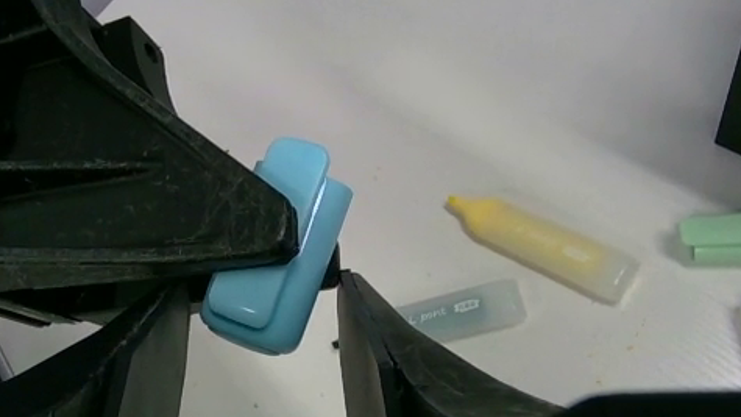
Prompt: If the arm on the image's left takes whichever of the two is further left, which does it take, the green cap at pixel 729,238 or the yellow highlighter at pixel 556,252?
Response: the yellow highlighter

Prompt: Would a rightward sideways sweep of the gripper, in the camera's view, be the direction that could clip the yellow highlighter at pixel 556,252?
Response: yes

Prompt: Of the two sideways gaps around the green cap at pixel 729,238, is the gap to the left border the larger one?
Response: yes

